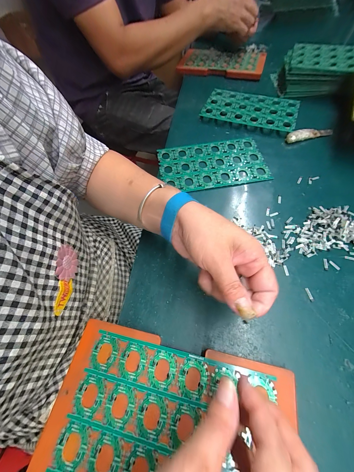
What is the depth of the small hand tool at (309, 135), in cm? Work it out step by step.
Edges: (285, 139), (332, 129)
True size across the line of sight ≈ 10.2 cm
Apparent size = √((332 − 285)² + (139 − 129)²) = 48 px
Focal length ≈ 190 px
Depth = focal length × true size / apparent size = 190 × 10.2 / 48 = 40.4 cm
